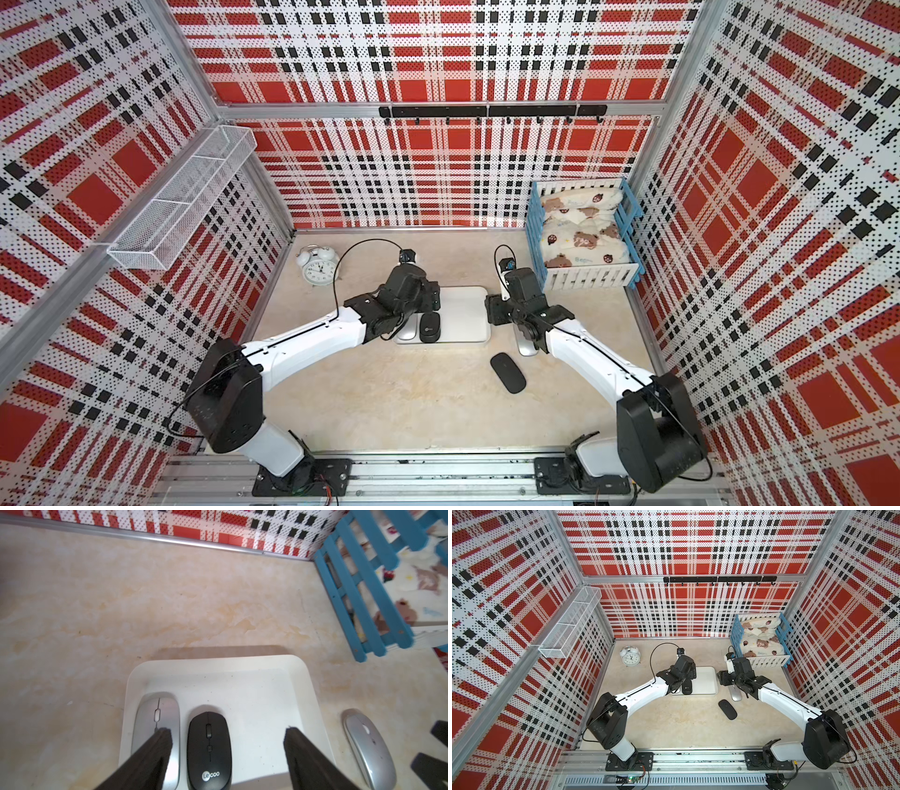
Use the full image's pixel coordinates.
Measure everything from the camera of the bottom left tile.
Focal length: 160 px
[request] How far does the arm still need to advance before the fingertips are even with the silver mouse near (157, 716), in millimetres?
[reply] approximately 85 millimetres
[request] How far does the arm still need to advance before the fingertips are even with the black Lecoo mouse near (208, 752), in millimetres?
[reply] approximately 59 millimetres
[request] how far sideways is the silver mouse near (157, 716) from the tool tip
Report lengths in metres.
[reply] 0.090 metres left
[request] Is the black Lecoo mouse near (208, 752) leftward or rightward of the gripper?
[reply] left
